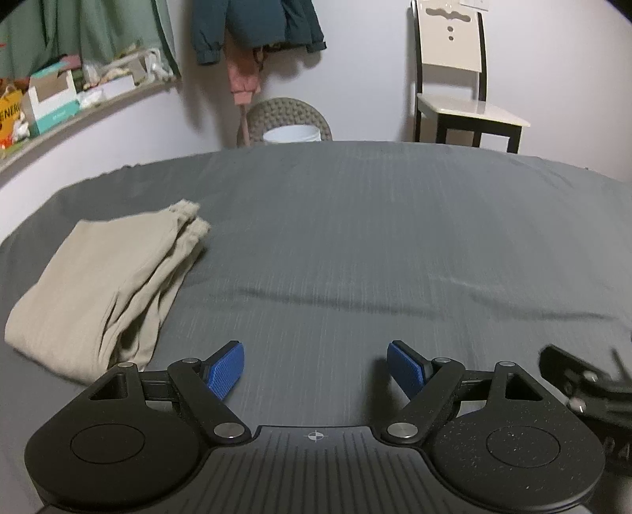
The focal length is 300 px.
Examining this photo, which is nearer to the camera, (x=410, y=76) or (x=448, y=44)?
(x=448, y=44)

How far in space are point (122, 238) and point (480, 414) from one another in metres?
0.253

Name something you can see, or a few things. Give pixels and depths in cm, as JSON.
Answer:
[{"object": "grey bed sheet", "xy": [355, 237], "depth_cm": 23.7}]

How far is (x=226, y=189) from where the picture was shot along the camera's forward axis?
0.320 metres

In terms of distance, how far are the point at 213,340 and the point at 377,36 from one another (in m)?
1.462

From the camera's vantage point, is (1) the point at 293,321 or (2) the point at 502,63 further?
(2) the point at 502,63

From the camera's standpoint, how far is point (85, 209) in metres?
0.346

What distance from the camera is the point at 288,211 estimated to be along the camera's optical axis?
0.893 feet

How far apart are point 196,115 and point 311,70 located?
584 millimetres

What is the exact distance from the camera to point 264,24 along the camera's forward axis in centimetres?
76.6

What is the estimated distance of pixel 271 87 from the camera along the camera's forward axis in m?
1.247

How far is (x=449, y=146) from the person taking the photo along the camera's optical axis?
37.9cm

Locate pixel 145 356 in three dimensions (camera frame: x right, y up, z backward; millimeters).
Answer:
(-105, -52, -161)

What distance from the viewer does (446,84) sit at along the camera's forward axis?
1.084m

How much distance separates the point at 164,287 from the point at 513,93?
5.597 ft

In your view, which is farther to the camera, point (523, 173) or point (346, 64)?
point (346, 64)

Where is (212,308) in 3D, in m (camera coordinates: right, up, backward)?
(-0.067, -0.023, -0.195)

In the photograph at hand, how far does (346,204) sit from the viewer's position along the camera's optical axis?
0.897 ft
